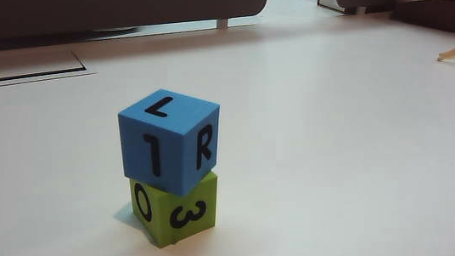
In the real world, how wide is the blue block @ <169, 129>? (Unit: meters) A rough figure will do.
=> Probably around 0.07 meters.
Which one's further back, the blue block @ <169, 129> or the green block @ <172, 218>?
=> The green block sits farther back.
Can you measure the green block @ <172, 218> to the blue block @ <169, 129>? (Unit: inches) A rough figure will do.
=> ~3 inches
